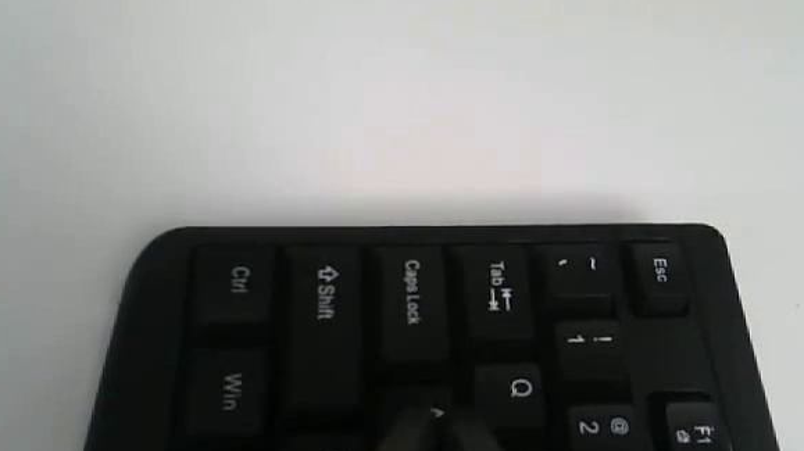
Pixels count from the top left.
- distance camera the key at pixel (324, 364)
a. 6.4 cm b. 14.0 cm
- b
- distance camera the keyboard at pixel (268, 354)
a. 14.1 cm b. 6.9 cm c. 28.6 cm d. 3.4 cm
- a
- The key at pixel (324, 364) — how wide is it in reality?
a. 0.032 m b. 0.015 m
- b
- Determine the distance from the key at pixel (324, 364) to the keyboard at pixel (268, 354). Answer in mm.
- 12 mm.
